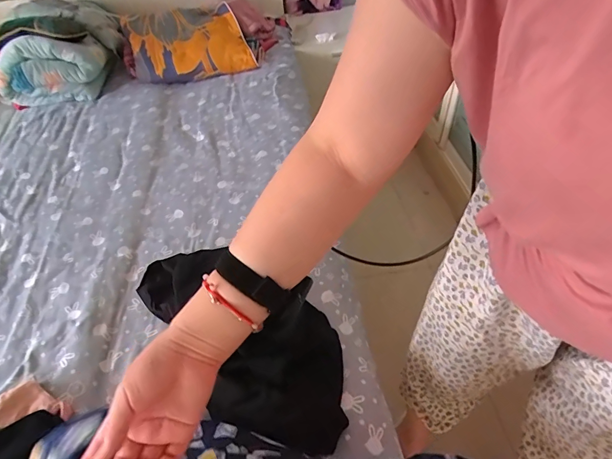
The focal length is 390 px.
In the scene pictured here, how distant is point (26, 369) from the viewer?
717 mm

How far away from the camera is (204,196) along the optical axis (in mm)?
1056

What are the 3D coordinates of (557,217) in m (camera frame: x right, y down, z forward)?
(0.169, -0.008, 0.270)

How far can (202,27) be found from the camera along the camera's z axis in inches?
64.90

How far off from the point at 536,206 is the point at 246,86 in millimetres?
1359

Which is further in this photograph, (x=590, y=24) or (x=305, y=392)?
(x=305, y=392)

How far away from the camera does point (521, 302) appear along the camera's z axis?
1.522ft

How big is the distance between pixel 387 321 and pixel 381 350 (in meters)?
0.097

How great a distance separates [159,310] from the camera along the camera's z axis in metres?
0.787

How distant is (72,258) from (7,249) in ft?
0.560

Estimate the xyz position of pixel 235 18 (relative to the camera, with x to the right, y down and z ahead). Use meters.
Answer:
(-0.308, -0.925, 1.713)

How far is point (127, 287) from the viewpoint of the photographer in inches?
33.67

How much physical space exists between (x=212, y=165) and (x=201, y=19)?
0.921 metres

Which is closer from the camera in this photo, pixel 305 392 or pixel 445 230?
pixel 305 392

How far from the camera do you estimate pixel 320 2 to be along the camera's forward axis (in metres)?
1.963

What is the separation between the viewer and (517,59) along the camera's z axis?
8.65 inches

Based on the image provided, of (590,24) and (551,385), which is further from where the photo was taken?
(551,385)

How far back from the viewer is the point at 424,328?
66.6cm

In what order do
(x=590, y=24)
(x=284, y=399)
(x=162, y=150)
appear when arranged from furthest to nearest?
(x=162, y=150)
(x=284, y=399)
(x=590, y=24)

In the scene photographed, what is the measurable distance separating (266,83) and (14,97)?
91.1cm

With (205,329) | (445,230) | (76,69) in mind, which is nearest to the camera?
(205,329)

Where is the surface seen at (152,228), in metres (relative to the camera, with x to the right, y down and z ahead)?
(-0.386, -0.002, 0.973)

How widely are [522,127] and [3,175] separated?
4.496 feet
